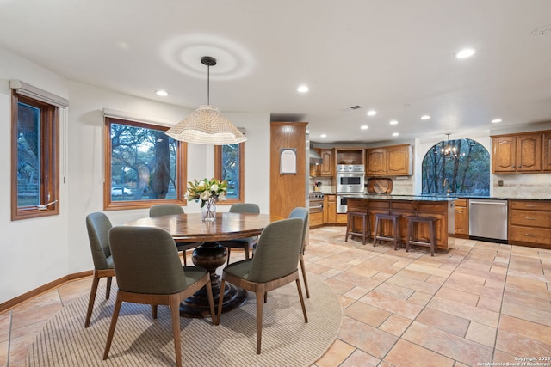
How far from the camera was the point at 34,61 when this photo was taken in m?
2.53

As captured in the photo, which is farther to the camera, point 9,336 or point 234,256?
point 234,256

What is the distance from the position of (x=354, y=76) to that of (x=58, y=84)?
329 centimetres

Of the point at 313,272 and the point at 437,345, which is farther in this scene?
the point at 313,272

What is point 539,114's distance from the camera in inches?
169

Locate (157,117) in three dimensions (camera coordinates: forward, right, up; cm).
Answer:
(379, -176, 98)

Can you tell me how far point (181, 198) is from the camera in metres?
4.06

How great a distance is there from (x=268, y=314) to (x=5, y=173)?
8.86 feet

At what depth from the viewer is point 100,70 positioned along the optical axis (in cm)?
271

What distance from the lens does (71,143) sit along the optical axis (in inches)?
118

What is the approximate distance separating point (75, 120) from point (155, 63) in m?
1.38

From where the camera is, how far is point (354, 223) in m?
5.22

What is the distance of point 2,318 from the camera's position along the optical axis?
2.16 metres

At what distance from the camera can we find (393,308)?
231cm

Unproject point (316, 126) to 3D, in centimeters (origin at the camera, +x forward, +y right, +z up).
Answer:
(540, 86, 120)

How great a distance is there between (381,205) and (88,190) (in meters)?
4.58

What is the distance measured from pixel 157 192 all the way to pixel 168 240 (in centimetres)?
265

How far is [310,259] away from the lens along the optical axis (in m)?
3.87

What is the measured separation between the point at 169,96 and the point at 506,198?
6.24 meters

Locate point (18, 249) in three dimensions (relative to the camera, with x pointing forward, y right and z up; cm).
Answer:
(245, -246, -64)

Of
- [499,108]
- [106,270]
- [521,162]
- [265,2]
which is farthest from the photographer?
[521,162]

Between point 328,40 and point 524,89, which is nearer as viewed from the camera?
point 328,40

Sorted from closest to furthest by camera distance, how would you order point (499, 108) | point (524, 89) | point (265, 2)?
point (265, 2) → point (524, 89) → point (499, 108)
